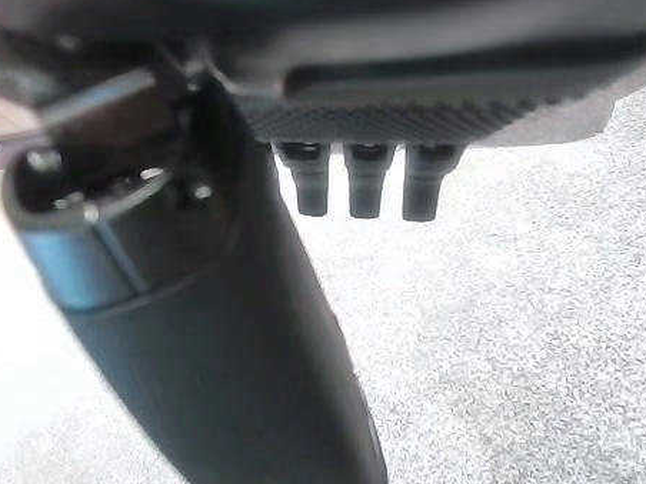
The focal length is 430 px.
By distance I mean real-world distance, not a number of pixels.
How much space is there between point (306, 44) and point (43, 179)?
4.0cm

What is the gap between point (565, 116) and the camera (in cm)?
60.8

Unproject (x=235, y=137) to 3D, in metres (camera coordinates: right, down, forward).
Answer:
(-0.013, -0.015, 0.064)

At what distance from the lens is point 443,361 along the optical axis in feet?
1.681

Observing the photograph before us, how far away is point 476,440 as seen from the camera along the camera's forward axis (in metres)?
0.451

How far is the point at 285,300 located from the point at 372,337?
1.741 ft

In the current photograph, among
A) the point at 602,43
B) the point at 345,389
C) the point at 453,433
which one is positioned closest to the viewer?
the point at 602,43

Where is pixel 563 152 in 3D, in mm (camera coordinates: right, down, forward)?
(325, -121, 580)

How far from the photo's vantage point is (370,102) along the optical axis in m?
0.061

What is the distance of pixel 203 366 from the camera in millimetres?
66

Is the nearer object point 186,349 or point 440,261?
point 186,349

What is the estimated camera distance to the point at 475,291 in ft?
1.770

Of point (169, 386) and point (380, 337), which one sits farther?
point (380, 337)

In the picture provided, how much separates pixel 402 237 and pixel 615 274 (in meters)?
0.273

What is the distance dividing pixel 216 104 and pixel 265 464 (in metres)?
0.060

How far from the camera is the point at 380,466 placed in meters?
0.098

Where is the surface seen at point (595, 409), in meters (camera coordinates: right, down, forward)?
(0.261, 0.160, 0.408)

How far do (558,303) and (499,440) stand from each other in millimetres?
163

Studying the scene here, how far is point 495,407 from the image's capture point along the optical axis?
0.457m

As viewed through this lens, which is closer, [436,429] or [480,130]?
[480,130]

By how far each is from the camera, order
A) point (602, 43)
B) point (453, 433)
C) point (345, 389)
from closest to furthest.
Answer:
point (602, 43), point (345, 389), point (453, 433)

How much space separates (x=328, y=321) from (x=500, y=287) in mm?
492

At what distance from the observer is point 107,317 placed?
2.39 inches
